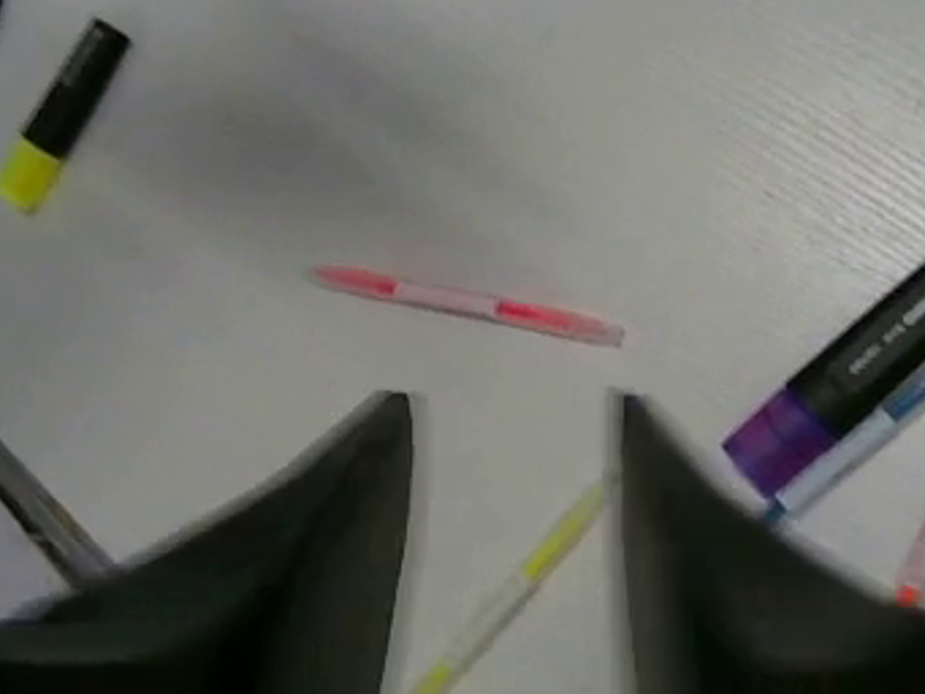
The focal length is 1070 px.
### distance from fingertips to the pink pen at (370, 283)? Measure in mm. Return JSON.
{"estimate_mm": 323}

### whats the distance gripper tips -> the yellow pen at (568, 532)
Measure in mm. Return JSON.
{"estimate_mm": 271}

